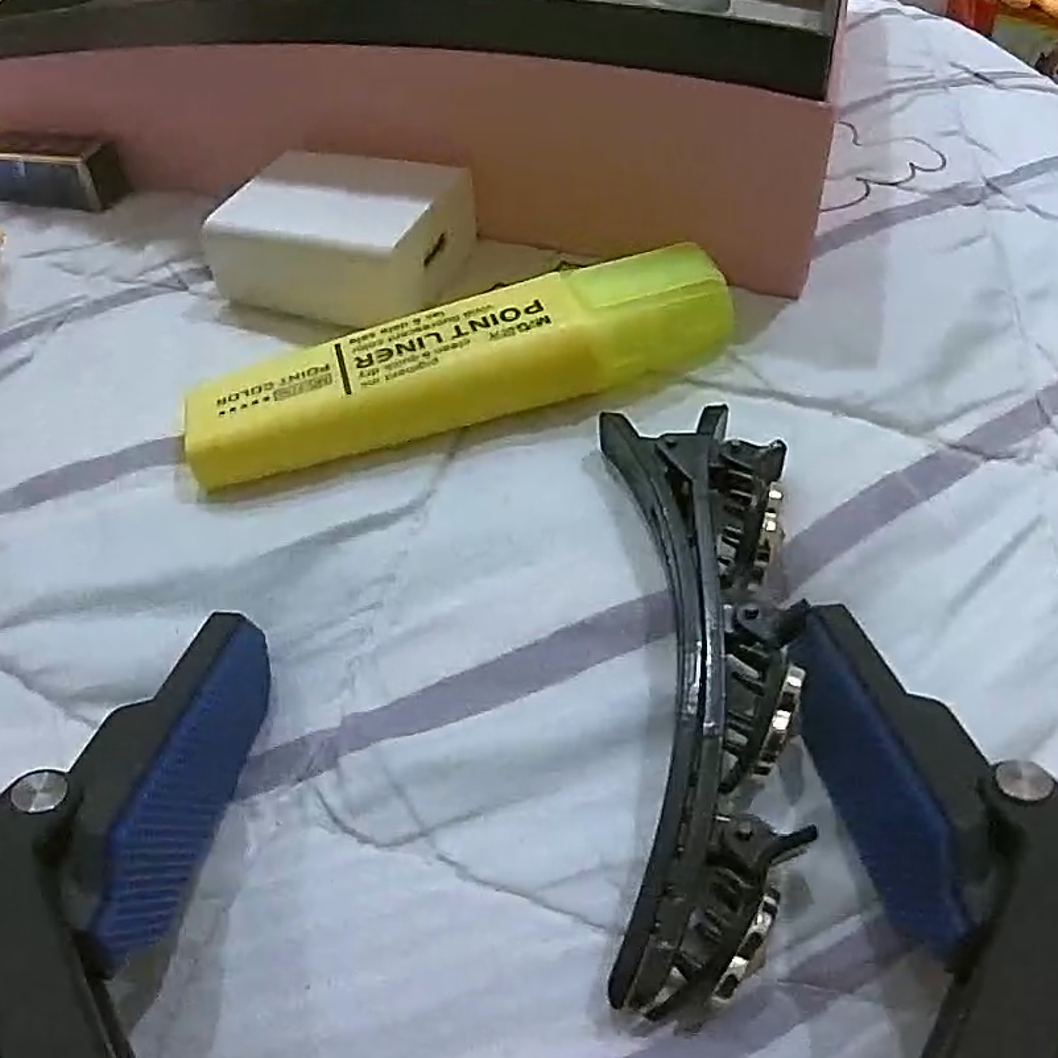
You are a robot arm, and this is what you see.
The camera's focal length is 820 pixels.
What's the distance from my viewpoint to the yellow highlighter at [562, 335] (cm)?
About 14.1 centimeters.
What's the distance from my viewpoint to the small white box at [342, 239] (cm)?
About 15.8 centimeters.
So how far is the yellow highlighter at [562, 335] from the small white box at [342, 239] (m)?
About 0.051 meters.
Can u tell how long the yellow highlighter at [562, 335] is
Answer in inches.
About 4.0 inches.
